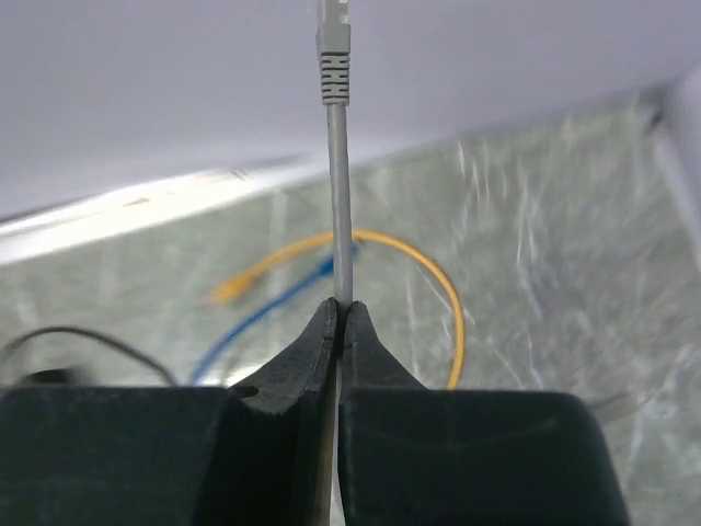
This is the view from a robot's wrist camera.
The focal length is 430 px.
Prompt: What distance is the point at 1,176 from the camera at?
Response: 28.9 cm or so.

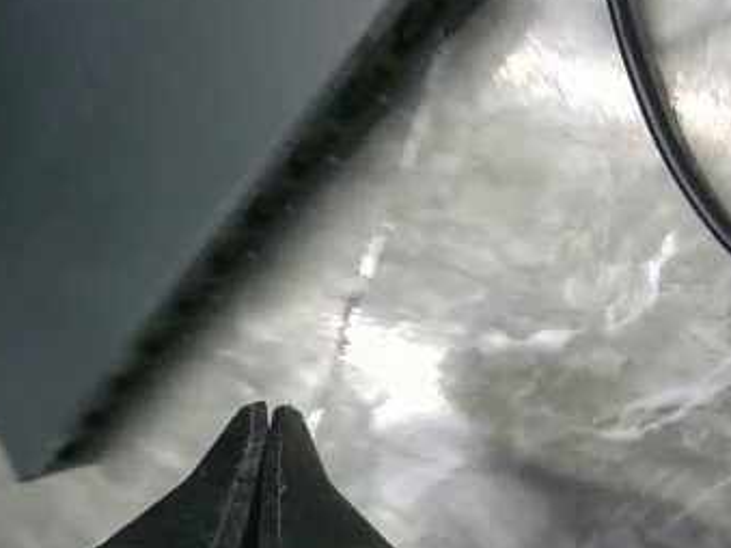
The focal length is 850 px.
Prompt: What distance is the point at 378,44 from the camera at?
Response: 15.4 cm or so.

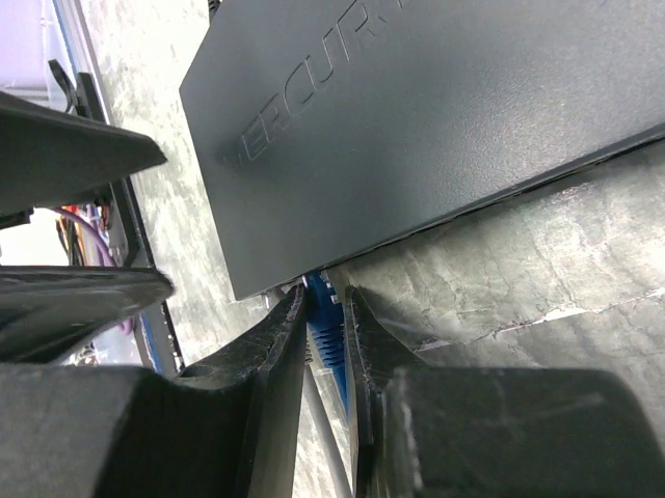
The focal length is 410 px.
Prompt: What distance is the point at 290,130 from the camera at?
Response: 12.2 cm or so.

